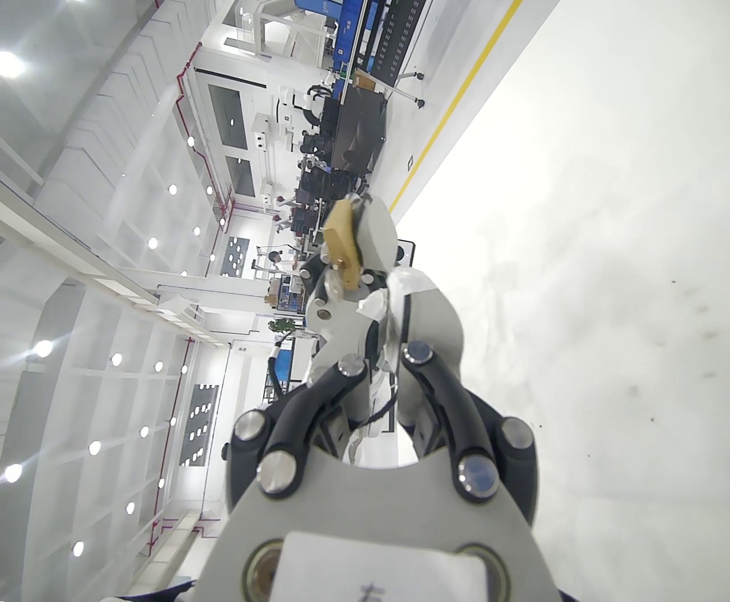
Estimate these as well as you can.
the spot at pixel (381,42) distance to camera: 2.1 metres
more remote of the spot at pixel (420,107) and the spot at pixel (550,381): The spot at pixel (420,107)
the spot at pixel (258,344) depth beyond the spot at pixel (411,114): 3.3 metres
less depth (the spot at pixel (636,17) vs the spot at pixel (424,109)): The spot at pixel (636,17)
